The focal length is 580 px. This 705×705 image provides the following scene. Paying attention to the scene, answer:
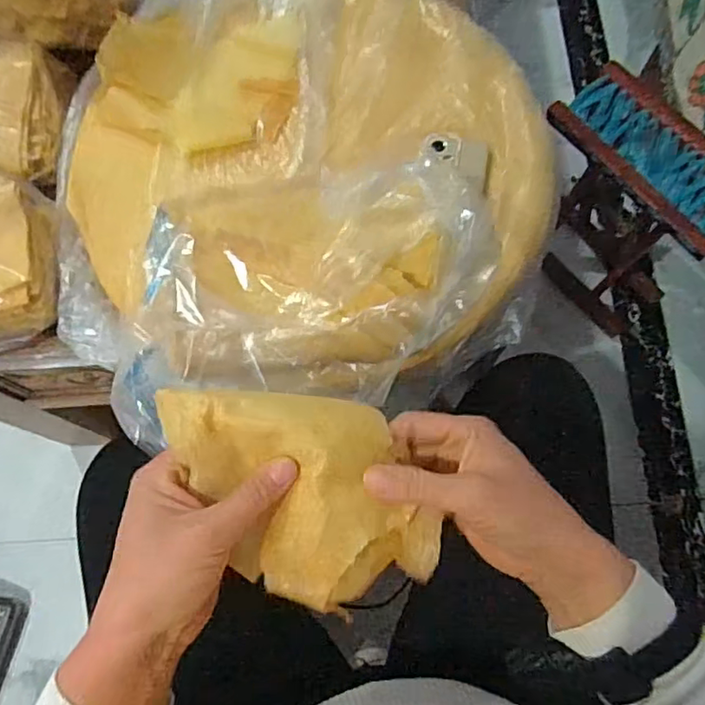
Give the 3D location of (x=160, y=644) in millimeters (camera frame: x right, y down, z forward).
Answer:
(-110, 168, 330)

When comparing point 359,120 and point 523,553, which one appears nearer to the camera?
point 523,553

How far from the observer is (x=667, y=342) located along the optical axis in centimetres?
116.6

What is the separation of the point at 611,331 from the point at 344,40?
2.492 ft

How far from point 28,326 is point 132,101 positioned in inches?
10.93

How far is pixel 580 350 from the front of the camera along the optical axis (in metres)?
1.153

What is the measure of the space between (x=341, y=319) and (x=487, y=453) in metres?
0.200

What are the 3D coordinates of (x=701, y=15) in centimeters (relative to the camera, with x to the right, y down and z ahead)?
(63.6, -61.2, 107.9)

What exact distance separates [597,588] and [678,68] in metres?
1.167

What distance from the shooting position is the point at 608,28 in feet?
4.716

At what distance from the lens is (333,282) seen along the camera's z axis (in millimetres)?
537

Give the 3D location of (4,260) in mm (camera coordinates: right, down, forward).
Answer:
(-350, -91, 611)

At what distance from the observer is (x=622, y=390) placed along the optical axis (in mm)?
1131

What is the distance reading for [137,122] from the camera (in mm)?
681

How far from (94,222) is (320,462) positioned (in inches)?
17.50

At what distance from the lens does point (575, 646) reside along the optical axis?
37.6cm

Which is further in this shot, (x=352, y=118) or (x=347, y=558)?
(x=352, y=118)

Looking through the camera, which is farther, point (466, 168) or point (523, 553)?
point (466, 168)

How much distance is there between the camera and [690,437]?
1109 mm

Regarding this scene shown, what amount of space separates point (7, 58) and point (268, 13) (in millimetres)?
298

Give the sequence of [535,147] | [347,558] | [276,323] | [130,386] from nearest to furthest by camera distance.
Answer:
[347,558] < [130,386] < [276,323] < [535,147]

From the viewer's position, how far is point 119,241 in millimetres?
649

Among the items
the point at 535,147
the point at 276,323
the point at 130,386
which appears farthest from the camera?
the point at 535,147
